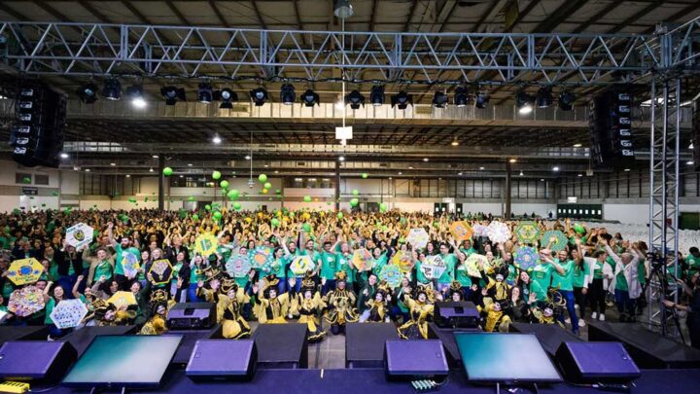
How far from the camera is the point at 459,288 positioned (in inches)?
257

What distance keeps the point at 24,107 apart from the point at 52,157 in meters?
1.10

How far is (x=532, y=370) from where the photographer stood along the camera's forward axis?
258cm

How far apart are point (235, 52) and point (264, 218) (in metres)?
11.7

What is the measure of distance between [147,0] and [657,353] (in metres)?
9.18

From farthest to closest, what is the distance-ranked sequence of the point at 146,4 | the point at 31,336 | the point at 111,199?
1. the point at 111,199
2. the point at 146,4
3. the point at 31,336

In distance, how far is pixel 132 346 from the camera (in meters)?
2.69

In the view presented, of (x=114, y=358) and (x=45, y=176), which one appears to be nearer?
(x=114, y=358)

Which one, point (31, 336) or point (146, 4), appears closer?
point (31, 336)

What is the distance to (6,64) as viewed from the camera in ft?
21.3

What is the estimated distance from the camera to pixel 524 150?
1922 cm

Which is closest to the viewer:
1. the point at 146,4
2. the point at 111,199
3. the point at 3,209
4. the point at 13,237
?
the point at 146,4

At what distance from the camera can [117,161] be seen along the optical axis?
25938mm

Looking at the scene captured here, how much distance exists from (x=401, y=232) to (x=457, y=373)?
988cm

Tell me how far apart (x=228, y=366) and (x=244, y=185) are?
3936 cm

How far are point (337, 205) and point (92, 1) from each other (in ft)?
56.5

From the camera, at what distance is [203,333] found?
4293mm

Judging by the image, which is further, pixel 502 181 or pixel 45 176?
pixel 502 181

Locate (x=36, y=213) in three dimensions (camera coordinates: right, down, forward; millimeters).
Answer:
(-17799, 938, 18625)

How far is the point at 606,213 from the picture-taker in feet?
110

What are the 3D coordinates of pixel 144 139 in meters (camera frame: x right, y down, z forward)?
(-12.18, -3.40, 19.44)

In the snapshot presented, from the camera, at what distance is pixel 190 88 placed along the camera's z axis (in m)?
10.9

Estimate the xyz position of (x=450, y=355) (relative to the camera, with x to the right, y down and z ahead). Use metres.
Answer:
(1.04, 1.64, 3.39)
